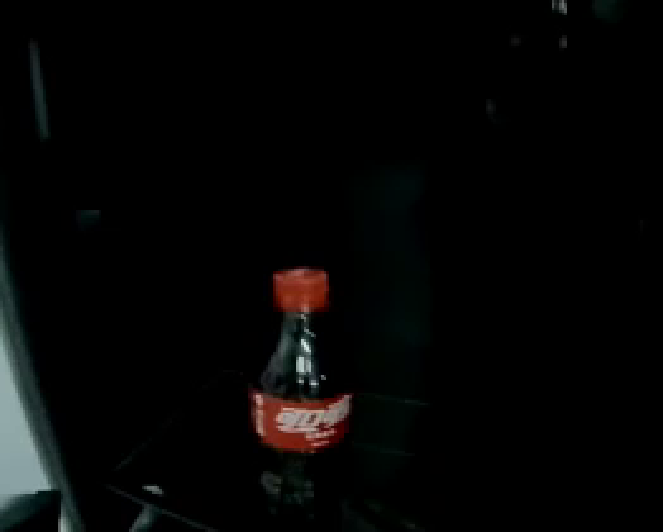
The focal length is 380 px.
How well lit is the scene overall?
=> Very dark
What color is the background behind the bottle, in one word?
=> Black
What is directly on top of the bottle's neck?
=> A red cap
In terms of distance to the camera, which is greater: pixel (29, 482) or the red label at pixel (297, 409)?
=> pixel (29, 482)
